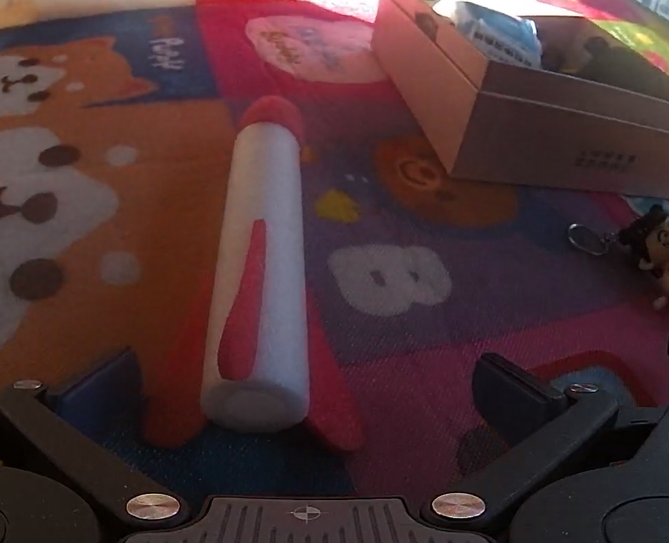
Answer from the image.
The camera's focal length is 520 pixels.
What depth would a depth sensor at the camera report for the spot at (401, 475) (centimetres)?
roughly 14.3 cm
What depth would a depth sensor at the camera report for the spot at (91, 102) (centimetres)?
roughly 26.9 cm
What depth would a depth sensor at the camera report for the spot at (375, 113) (centimetres)?
roughly 30.6 cm
What depth would a depth sensor at the camera report for the spot at (408, 430) (centimetres)?
roughly 15.4 cm
What depth would a depth sensor at the camera report for the spot at (4, 434) (centimetres)?
roughly 8.0 cm
What depth would a depth sensor at the camera report for the spot at (217, 485) (centimetres)?
roughly 13.1 cm
Roughly how far is the spot at (91, 102) from the spot at (4, 434) in the actual scene (centimetres)?
roughly 24.3 cm
